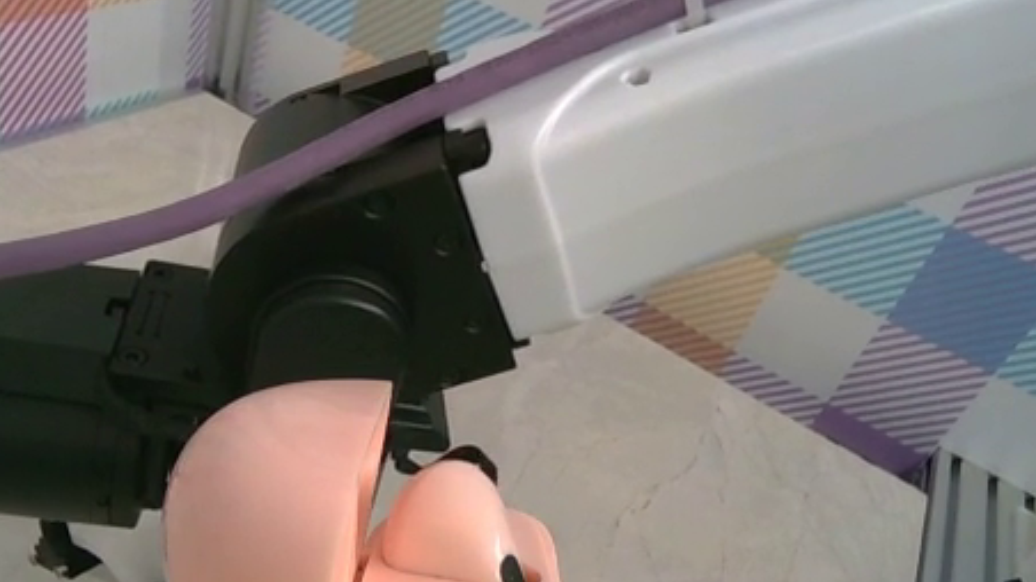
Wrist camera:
Which sits closer to the frame's left border: the lid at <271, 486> or the pale pink earbud at <445, 532>?
the lid
Looking at a see-through print of this image from the printed side, is the lid to the left or right of the pale pink earbud at <445, 532>?
left
